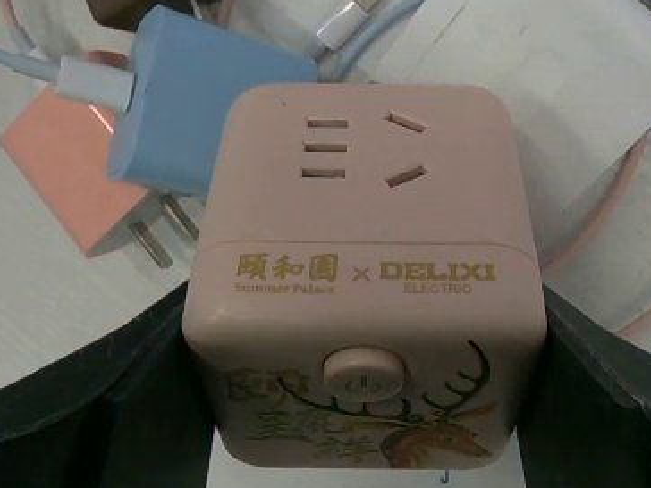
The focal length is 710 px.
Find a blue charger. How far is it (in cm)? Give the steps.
Pixel: (194, 65)
Edges: (179, 191), (235, 33)
Size in the image = √((235 - 179)² + (191 - 33)²) = 168 px
Physical size ≈ 4.1 cm
Distance = focal length · physical size / size in the image = 710 · 4.1 / 168 = 17.3 cm
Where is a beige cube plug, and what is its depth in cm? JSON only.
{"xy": [365, 315], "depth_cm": 10.4}
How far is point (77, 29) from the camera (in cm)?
21.5
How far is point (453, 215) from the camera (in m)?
0.12
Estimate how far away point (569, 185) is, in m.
0.15
